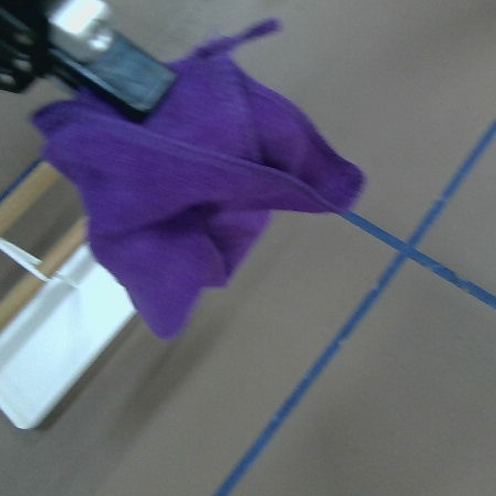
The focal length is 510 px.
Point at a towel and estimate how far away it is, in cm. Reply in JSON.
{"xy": [193, 191], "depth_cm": 22.4}
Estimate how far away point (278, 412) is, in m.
0.423
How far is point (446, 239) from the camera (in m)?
0.459
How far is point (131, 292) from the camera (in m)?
0.245
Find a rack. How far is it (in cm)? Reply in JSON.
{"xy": [45, 344], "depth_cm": 48.5}
